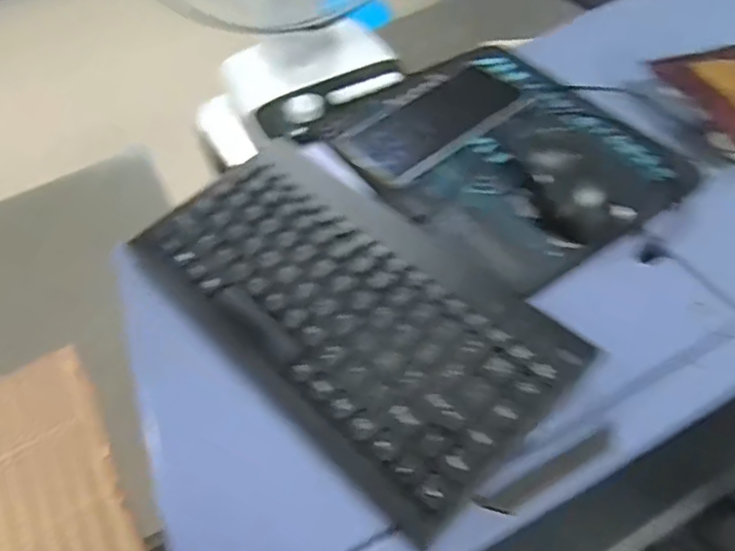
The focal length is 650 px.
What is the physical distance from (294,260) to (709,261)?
276 mm

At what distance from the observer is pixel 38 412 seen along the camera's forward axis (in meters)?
0.706

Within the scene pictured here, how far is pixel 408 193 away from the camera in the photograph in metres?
0.481

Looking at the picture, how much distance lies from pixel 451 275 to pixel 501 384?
8.3cm

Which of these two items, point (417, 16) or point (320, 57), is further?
point (417, 16)

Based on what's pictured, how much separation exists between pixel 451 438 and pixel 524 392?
0.049m

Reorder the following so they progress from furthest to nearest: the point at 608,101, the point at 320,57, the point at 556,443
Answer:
the point at 320,57, the point at 608,101, the point at 556,443

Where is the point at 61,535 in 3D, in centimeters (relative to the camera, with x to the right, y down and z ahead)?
(-30.6, 25.9, 65.3)

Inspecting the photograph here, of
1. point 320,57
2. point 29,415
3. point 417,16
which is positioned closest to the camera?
point 29,415

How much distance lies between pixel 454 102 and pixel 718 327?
27.0 centimetres

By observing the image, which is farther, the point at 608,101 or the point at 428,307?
the point at 608,101

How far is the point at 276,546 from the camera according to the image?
0.335 metres

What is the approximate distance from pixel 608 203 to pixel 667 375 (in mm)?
129

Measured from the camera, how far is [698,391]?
37.2 cm

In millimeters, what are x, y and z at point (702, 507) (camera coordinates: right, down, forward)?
(173, 120, 337)

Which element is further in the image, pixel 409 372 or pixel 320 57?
pixel 320 57

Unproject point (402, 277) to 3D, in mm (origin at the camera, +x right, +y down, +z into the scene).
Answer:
(22, 1, 406)

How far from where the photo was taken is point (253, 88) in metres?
1.023

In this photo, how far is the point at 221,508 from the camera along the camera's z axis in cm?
34.9

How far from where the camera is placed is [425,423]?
0.347m

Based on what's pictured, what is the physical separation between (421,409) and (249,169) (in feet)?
0.756

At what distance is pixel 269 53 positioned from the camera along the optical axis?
101.0 centimetres

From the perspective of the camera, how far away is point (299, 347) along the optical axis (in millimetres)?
390
